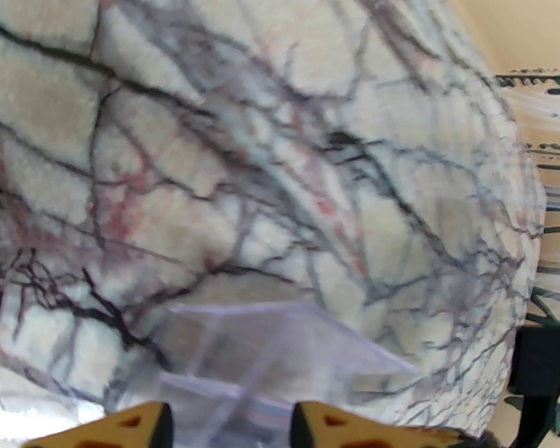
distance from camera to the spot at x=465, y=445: 176 millimetres.
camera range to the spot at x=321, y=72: 201 millimetres.
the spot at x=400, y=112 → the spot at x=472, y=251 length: 193 millimetres.
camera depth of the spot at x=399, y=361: 291 millimetres.
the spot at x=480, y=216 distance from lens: 372 millimetres.
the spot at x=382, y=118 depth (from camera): 240 millimetres.
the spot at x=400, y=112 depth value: 253 millimetres.
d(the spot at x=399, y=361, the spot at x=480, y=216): 181 millimetres.
